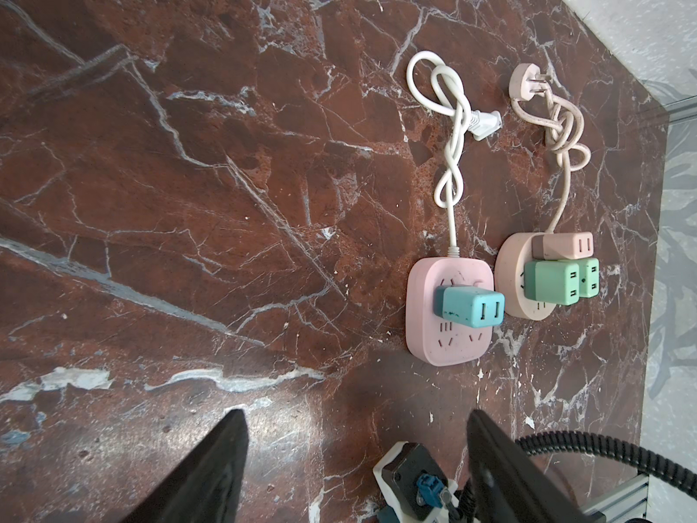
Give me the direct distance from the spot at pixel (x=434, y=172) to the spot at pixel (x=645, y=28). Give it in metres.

They're about 0.507 m apart.

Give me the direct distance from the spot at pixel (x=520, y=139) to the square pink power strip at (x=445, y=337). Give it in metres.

They're about 0.267 m apart.

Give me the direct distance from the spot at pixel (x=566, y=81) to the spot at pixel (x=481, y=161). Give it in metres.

They're about 0.223 m apart.

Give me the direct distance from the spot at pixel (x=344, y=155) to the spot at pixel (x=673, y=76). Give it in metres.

They're about 0.736 m apart.

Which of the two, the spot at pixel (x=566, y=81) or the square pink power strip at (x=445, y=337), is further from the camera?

The spot at pixel (x=566, y=81), I'd say.

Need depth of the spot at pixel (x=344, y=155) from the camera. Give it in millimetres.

Roughly 258 mm.

